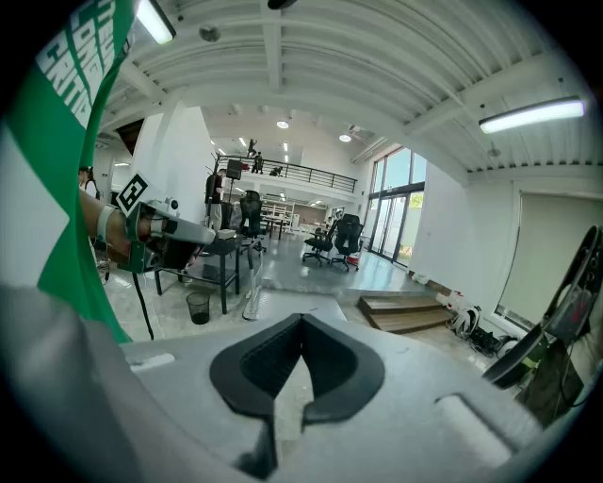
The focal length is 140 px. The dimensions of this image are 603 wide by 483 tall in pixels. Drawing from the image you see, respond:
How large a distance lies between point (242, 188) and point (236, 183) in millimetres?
461

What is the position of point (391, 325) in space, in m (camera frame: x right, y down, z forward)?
(1.112, 1.063, 1.497)

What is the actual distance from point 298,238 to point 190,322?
5.07 m

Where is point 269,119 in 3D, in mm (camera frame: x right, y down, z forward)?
(-1667, -5998, 5568)

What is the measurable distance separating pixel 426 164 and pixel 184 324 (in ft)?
19.02

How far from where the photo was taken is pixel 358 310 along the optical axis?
195.5 centimetres

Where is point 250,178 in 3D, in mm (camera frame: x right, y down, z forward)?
(-2710, -3197, 6553)

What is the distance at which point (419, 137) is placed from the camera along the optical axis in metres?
1.49

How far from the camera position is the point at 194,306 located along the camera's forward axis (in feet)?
3.51

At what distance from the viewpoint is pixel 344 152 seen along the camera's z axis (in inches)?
271.53

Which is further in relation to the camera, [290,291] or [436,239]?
[436,239]

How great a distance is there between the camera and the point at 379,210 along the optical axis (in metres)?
5.56

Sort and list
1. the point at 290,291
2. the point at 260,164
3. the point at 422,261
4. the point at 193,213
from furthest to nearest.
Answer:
the point at 260,164
the point at 193,213
the point at 422,261
the point at 290,291

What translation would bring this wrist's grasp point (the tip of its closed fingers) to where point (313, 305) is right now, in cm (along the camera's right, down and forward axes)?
(11.7, 70.8, 154.0)

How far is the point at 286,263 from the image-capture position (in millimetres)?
2633

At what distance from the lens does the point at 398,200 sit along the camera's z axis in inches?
178.58

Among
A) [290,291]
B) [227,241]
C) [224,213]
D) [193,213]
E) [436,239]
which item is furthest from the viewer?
[224,213]

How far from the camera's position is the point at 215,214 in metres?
2.73

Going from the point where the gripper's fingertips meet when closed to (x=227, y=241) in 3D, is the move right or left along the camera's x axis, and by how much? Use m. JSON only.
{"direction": "left", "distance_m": 0.742}

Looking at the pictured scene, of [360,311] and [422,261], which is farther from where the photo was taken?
[422,261]

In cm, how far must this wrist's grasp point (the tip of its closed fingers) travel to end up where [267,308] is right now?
151.2

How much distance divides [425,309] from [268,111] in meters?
8.82

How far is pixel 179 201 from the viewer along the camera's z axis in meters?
2.67

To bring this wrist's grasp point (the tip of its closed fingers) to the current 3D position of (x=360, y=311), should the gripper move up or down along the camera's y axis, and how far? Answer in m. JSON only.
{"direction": "down", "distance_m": 0.980}

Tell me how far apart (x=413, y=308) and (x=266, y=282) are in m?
2.29

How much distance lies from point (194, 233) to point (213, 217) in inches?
124.34

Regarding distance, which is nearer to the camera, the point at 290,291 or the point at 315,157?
the point at 290,291
